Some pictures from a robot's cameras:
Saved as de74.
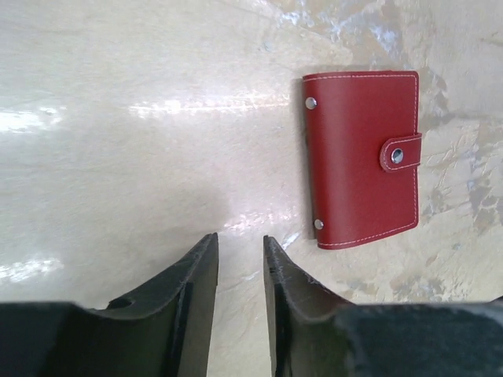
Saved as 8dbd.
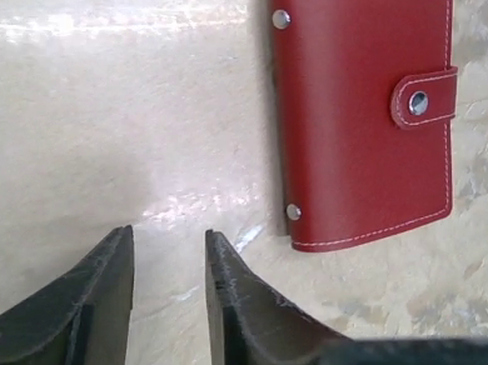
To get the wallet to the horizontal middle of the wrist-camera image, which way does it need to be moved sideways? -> left
